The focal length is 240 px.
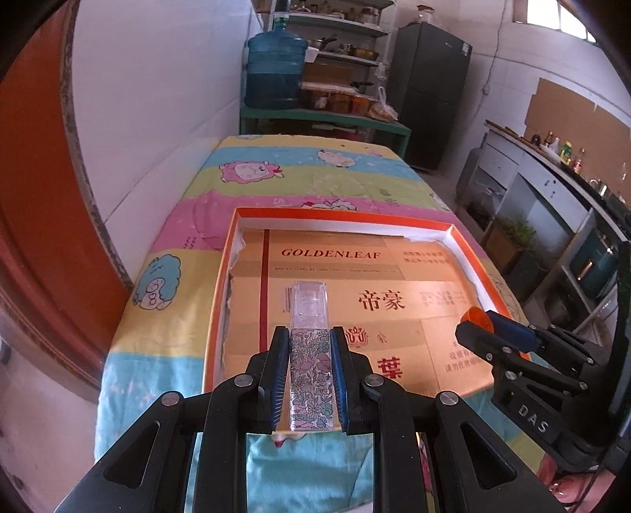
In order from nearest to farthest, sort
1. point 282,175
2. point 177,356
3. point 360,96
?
1. point 177,356
2. point 282,175
3. point 360,96

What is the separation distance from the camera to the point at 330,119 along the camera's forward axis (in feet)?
3.087

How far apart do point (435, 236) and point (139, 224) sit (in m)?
0.389

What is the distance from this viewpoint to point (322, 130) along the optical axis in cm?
160.7

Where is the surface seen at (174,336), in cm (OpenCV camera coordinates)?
(-11.6, 5.7, 18.0)

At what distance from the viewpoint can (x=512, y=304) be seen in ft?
0.849

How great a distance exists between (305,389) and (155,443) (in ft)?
0.228

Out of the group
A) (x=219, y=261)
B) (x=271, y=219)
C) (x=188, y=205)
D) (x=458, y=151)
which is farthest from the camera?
(x=458, y=151)

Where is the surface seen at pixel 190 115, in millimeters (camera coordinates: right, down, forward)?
(-216, -276, 332)

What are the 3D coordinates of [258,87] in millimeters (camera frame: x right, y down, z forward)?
(-231, -809, 836)

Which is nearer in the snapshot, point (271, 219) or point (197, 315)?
point (197, 315)

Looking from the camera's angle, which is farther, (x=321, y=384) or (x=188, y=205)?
(x=188, y=205)

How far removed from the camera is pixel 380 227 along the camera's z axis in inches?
11.91

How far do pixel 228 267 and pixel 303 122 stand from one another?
1754mm

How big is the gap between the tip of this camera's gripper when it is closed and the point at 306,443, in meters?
0.086

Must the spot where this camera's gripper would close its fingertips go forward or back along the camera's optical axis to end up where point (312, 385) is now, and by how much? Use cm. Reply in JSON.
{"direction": "back", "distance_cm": 3.1}

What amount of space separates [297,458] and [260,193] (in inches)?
13.46

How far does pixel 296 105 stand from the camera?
922 millimetres

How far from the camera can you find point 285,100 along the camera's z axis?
0.885m

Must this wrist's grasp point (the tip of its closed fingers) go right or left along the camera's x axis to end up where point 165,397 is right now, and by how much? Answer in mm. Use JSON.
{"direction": "left", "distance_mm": 45}

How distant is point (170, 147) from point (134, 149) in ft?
0.345

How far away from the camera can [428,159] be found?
1.997 metres

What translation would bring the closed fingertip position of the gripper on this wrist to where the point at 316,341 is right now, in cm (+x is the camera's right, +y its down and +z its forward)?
(0.3, -0.1, -1.7)

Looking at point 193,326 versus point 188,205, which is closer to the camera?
point 193,326

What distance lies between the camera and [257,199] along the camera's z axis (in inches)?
13.53

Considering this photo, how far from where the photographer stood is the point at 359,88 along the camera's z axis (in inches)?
66.95

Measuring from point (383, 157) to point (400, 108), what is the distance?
5.297 ft
